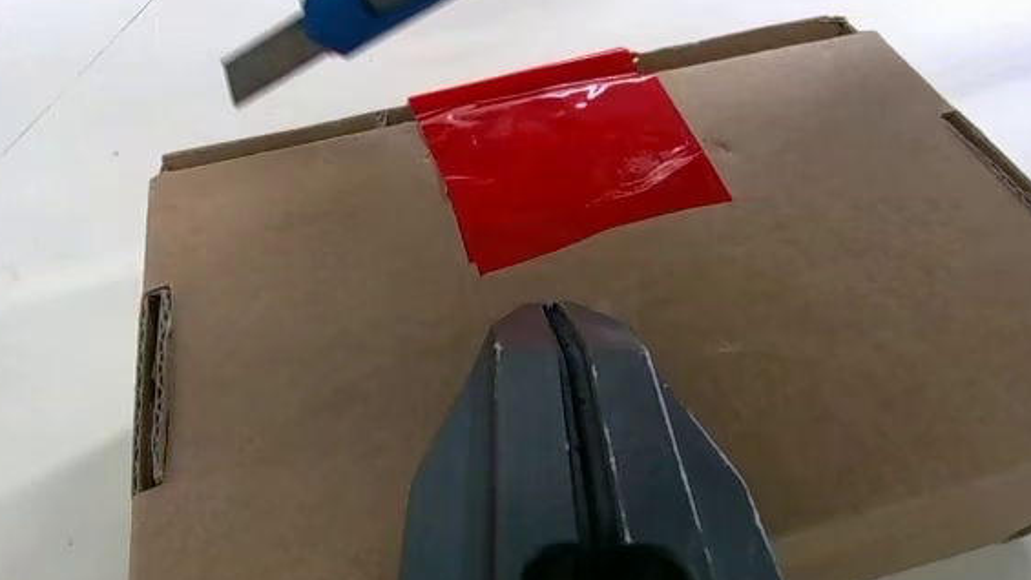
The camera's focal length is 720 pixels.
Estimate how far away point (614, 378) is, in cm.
7.0
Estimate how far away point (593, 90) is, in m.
0.153
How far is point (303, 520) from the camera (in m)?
0.094
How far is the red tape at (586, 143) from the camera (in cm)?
14.7
